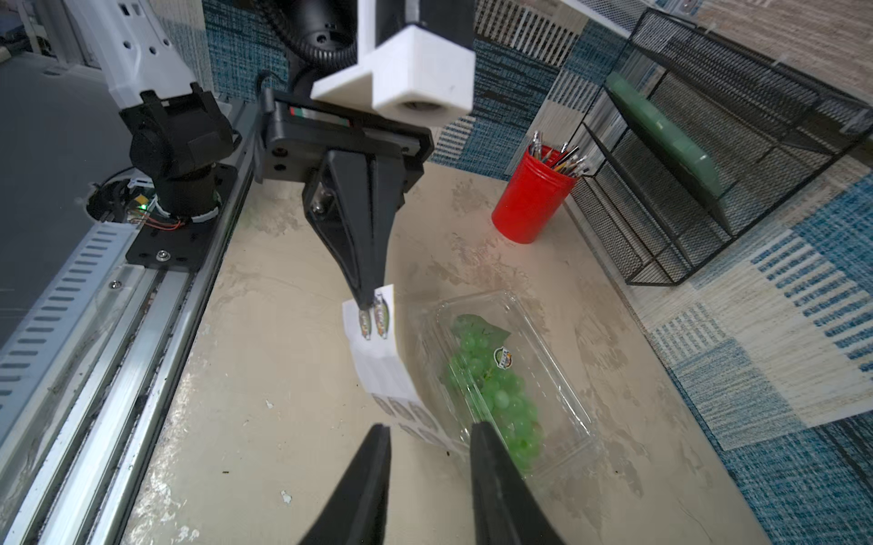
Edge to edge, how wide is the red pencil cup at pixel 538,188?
A grasp on the red pencil cup at pixel 538,188 requires a jaw opening of about 10.1 cm.
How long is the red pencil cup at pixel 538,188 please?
The span of the red pencil cup at pixel 538,188 along its longest direction is 14.9 cm.
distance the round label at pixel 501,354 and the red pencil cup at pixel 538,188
The actual distance between the round label at pixel 501,354 and the red pencil cup at pixel 538,188 is close to 34.0 cm.
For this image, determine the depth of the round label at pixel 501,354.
The camera is separated from the round label at pixel 501,354 by 33.6 cm.
